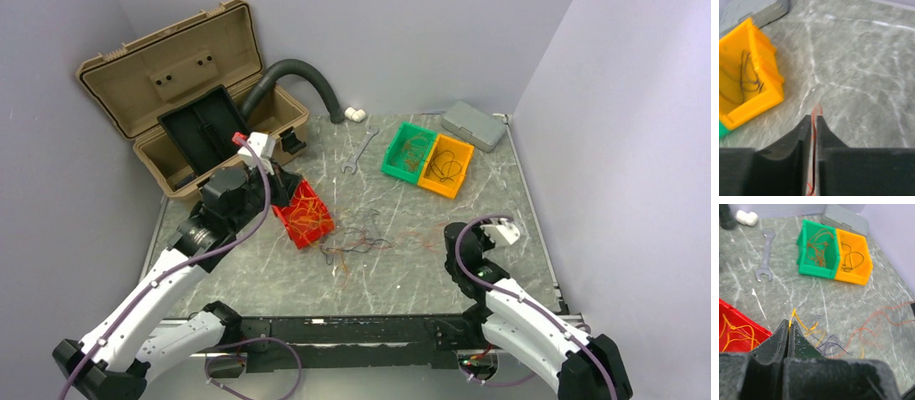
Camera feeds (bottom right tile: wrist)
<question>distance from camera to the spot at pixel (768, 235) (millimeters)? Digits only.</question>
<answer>585</answer>
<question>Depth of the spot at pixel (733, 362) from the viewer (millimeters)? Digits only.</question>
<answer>32</answer>
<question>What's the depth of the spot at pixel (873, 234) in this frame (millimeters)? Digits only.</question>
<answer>867</answer>
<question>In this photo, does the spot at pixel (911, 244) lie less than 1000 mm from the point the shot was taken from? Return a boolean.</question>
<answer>True</answer>
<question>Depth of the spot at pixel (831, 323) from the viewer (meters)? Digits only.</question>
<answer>0.53</answer>
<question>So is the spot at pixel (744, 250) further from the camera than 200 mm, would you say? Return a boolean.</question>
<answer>True</answer>
